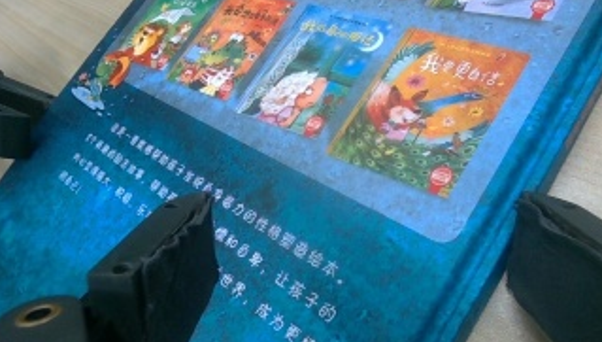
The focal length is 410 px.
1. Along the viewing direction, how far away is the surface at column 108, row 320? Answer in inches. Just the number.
2.6
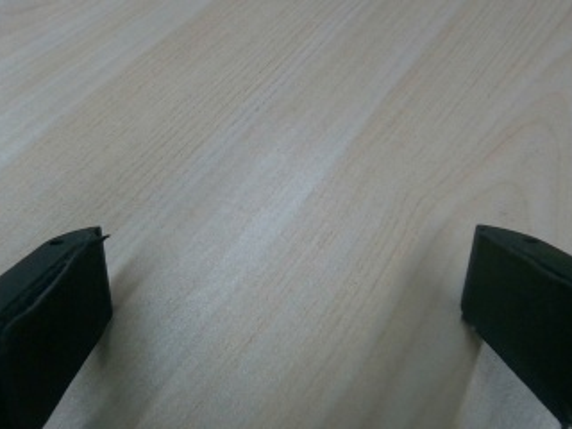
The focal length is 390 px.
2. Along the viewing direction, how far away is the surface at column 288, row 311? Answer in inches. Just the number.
3.9
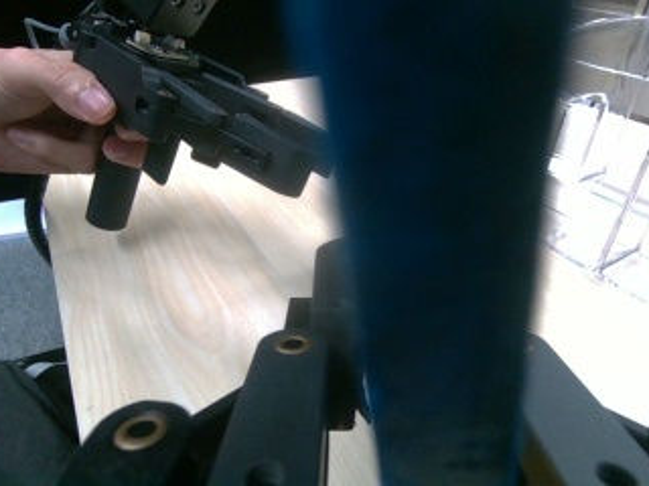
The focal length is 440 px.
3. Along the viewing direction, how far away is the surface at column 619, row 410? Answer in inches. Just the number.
7.4
